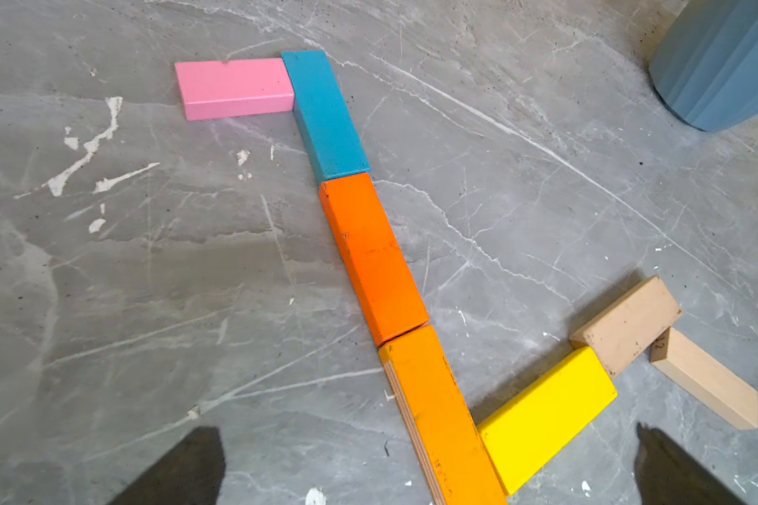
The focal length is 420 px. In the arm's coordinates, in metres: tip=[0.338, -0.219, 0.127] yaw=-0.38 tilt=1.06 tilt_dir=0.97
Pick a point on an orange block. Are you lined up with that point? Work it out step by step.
Orange block: pixel (394, 309)
Spot straight below the gripper: (323, 470)
Offset right in the picture ≈ 0.026 m
Offset up in the picture ≈ 0.067 m
Picture right, in the arm's axes = (cos(yaw), sin(yaw)) = (cos(-0.38), sin(-0.38)) = (0.929, -0.371)
Picture up, in the arm's axes = (-sin(yaw), cos(yaw)) = (0.371, 0.929)
Move = offset right × picture right + offset up × picture up = 0.026 × (0.929, -0.371) + 0.067 × (0.371, 0.929) = (0.049, 0.053) m
Goal = tip + move = (0.338, -0.219) + (0.049, 0.053) = (0.387, -0.166) m
Distance to move = √(0.049² + 0.053²) = 0.072 m
Lined up (within 0.02 m)? 0.072 ≥ 0.02, so no
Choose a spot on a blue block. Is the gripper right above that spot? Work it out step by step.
Blue block: pixel (322, 114)
Spot straight below the gripper: (323, 470)
Offset right in the picture ≈ -0.024 m
Offset up in the picture ≈ 0.174 m
Picture right, in the arm's axes = (cos(yaw), sin(yaw)) = (cos(-0.38), sin(-0.38)) = (0.929, -0.371)
Picture up, in the arm's axes = (-sin(yaw), cos(yaw)) = (0.371, 0.929)
Move = offset right × picture right + offset up × picture up = -0.024 × (0.929, -0.371) + 0.174 × (0.371, 0.929) = (0.042, 0.171) m
Goal = tip + move = (0.338, -0.219) + (0.042, 0.171) = (0.380, -0.048) m
Distance to move = √(0.042² + 0.171²) = 0.176 m
Lined up (within 0.02 m)? 0.176 ≥ 0.02, so no
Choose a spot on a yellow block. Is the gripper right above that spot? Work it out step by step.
Yellow block: pixel (541, 419)
Spot straight below the gripper: (323, 470)
Offset right in the picture ≈ 0.107 m
Offset up in the picture ≈ 0.021 m
Picture right, in the arm's axes = (cos(yaw), sin(yaw)) = (cos(-0.38), sin(-0.38)) = (0.929, -0.371)
Picture up, in the arm's axes = (-sin(yaw), cos(yaw)) = (0.371, 0.929)
Move = offset right × picture right + offset up × picture up = 0.107 × (0.929, -0.371) + 0.021 × (0.371, 0.929) = (0.107, -0.020) m
Goal = tip + move = (0.338, -0.219) + (0.107, -0.020) = (0.445, -0.239) m
Distance to move = √(0.107² + (-0.020)²) = 0.109 m
Lined up (within 0.02 m)? 0.109 ≥ 0.02, so no
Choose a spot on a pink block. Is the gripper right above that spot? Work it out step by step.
Pink block: pixel (225, 88)
Spot straight below the gripper: (323, 470)
Offset right in the picture ≈ -0.080 m
Offset up in the picture ≈ 0.175 m
Picture right, in the arm's axes = (cos(yaw), sin(yaw)) = (cos(-0.38), sin(-0.38)) = (0.929, -0.371)
Picture up, in the arm's axes = (-sin(yaw), cos(yaw)) = (0.371, 0.929)
Move = offset right × picture right + offset up × picture up = -0.080 × (0.929, -0.371) + 0.175 × (0.371, 0.929) = (-0.009, 0.192) m
Goal = tip + move = (0.338, -0.219) + (-0.009, 0.192) = (0.329, -0.027) m
Distance to move = √((-0.009)² + 0.192²) = 0.192 m
Lined up (within 0.02 m)? 0.192 ≥ 0.02, so no
